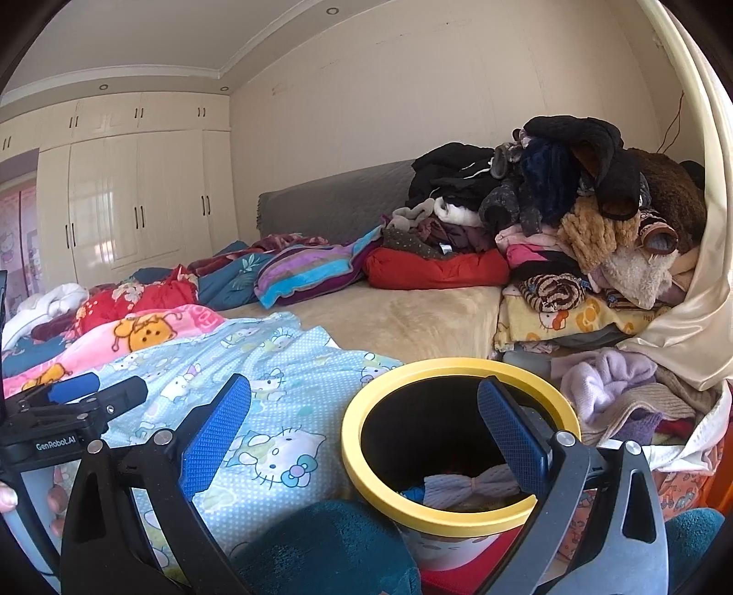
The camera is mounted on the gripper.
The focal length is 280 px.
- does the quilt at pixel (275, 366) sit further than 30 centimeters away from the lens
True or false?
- true
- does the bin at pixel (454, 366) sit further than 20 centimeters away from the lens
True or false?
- true
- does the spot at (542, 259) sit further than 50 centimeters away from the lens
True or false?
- true
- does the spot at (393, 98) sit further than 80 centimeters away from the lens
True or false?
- true
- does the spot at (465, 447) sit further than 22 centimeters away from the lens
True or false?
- true
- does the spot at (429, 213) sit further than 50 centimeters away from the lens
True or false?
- true
